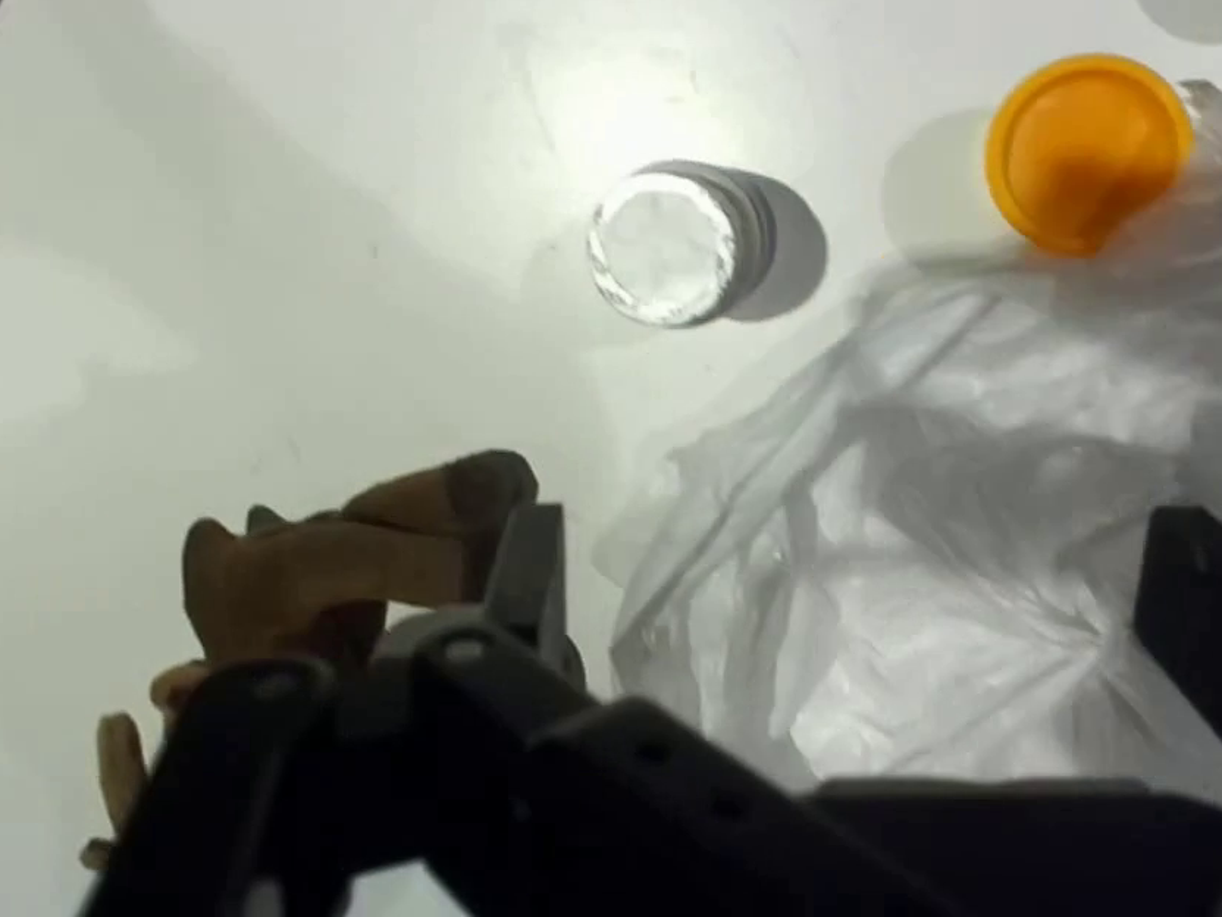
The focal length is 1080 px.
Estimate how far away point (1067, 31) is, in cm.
32.6
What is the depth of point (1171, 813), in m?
0.09
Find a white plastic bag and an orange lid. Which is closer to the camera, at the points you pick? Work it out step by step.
White plastic bag: at (880, 562), depth ≈ 36.4 cm
Orange lid: at (1090, 132), depth ≈ 28.2 cm
Comparison: 28.2 < 36.4
Answer: orange lid
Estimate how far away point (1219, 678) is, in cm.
13.8
